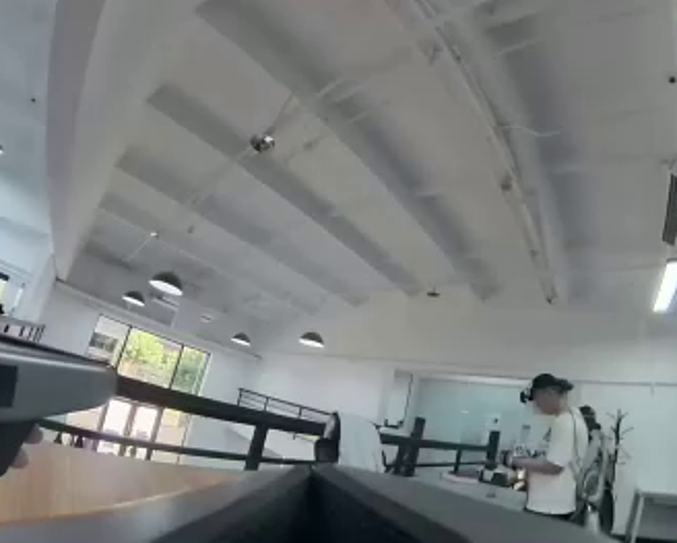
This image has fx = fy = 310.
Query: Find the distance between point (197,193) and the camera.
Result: About 475.6 centimeters.
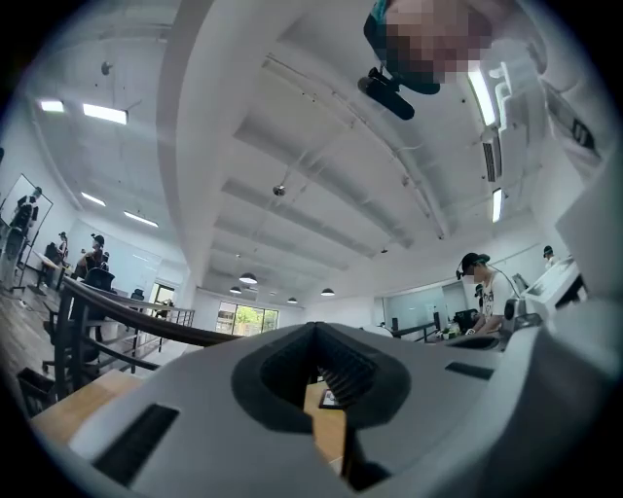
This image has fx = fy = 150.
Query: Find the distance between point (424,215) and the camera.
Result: About 316.6 centimeters.
